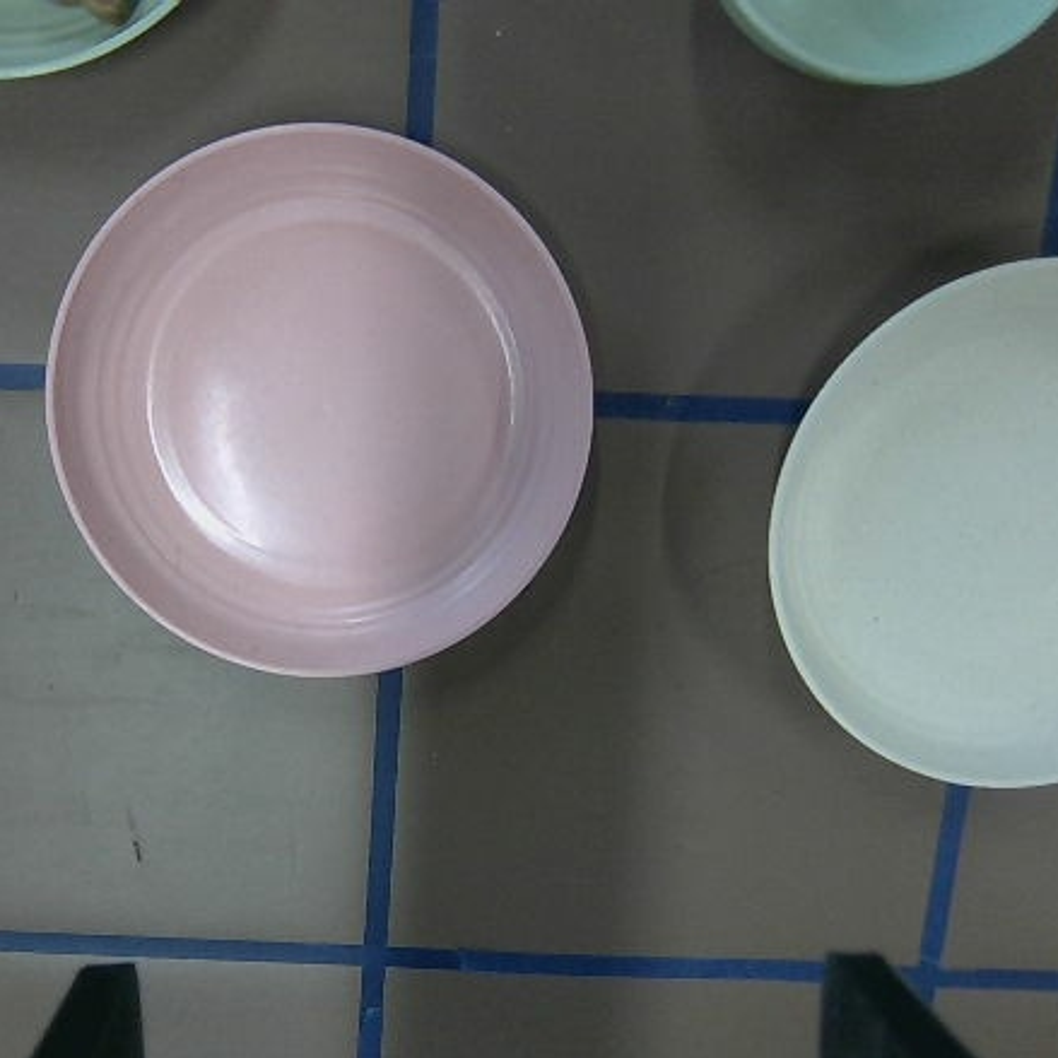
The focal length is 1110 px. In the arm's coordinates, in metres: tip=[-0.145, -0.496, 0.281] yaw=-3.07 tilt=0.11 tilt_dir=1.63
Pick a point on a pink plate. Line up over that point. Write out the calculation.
Pink plate: pixel (319, 360)
Going straight down, the gripper lands at: (420, 568)
Offset right in the picture: about -0.038 m
Offset up in the picture: about 0.082 m
Picture right, in the arm's axes = (cos(yaw), sin(yaw)) = (cos(-3.07), sin(-3.07)) = (-0.997, -0.072)
Picture up, in the arm's axes = (-sin(yaw), cos(yaw)) = (0.072, -0.997)
Move = offset right * picture right + offset up * picture up = -0.038 * (-0.997, -0.072) + 0.082 * (0.072, -0.997) = (0.044, -0.079) m
New position = tip + move = (-0.145, -0.496) + (0.044, -0.079) = (-0.101, -0.575) m
Length of the move = sqrt(0.044^2 + (-0.079)^2) = 0.090 m
Lined up to begin with (within 0.02 m)? 0.090 >= 0.02, so no
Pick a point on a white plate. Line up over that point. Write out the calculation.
White plate: pixel (962, 512)
Going straight down, the gripper lands at: (420, 568)
Offset right in the picture: about 0.214 m
Offset up in the picture: about 0.022 m
Picture right, in the arm's axes = (cos(yaw), sin(yaw)) = (cos(-3.07), sin(-3.07)) = (-0.997, -0.072)
Picture up, in the arm's axes = (-sin(yaw), cos(yaw)) = (0.072, -0.997)
Move = offset right * picture right + offset up * picture up = 0.214 * (-0.997, -0.072) + 0.022 * (0.072, -0.997) = (-0.212, -0.037) m
New position = tip + move = (-0.145, -0.496) + (-0.212, -0.037) = (-0.357, -0.533) m
Length of the move = sqrt((-0.212)^2 + (-0.037)^2) = 0.215 m
Lined up to begin with (within 0.02 m)? 0.215 >= 0.02, so no
